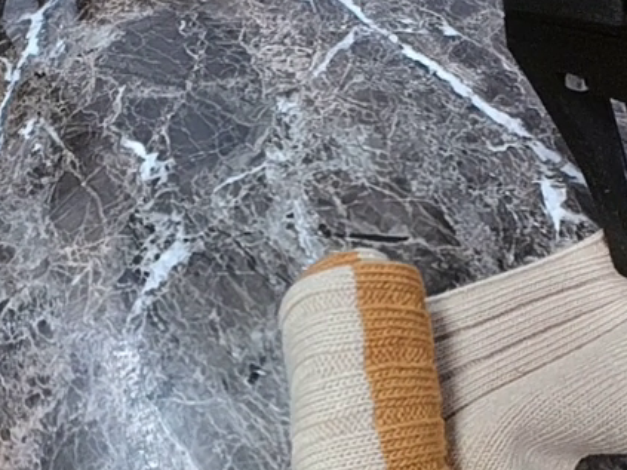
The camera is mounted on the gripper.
In this photo, of pixel [543, 156] and pixel [390, 451], the more distant one is pixel [543, 156].
The range from the camera to pixel [535, 143] is 164 mm.
Between pixel [172, 82] and pixel [104, 378], the object deeper in the scene is pixel [172, 82].
Of pixel [316, 298] and pixel [264, 141], the one nearer the lens is pixel [316, 298].
